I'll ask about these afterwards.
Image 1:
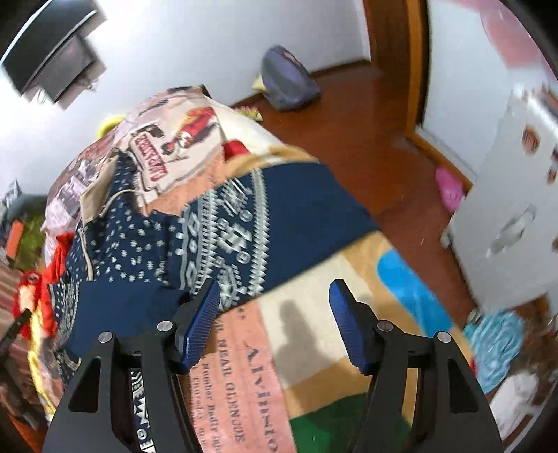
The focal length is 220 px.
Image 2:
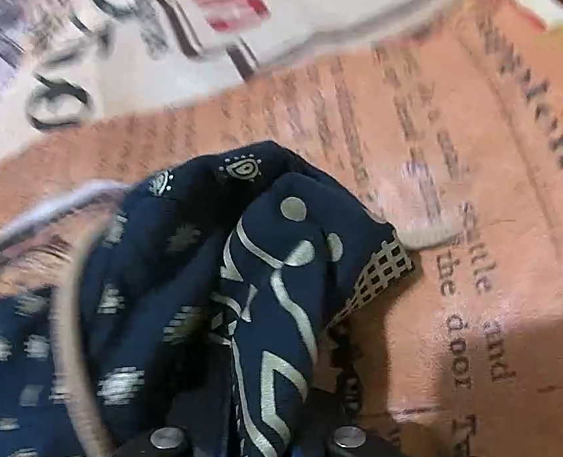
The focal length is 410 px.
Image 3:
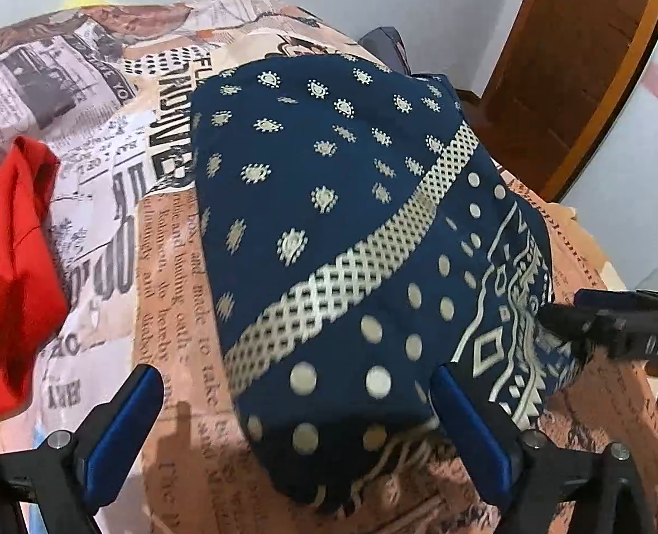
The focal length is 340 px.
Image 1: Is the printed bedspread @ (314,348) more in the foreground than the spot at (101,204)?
Yep.
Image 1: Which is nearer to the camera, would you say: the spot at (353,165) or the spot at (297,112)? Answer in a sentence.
Checking the spot at (353,165) against the spot at (297,112), the one with less depth is the spot at (353,165).
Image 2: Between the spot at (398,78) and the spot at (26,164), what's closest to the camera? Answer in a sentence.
Of the spot at (398,78) and the spot at (26,164), the one in front from the camera's view is the spot at (398,78).
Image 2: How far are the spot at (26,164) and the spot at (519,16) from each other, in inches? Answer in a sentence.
Between the spot at (26,164) and the spot at (519,16), the distance is 10.6 in.
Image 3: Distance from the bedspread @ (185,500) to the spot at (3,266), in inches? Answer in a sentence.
In the real scene, the spot at (3,266) and the bedspread @ (185,500) are separated by 6.8 in, point to point.
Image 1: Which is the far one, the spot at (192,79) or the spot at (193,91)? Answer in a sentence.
For the spot at (192,79) versus the spot at (193,91), the deeper object is the spot at (192,79).
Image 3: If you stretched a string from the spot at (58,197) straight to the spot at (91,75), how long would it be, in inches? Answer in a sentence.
From the spot at (58,197) to the spot at (91,75) it is 8.4 in.
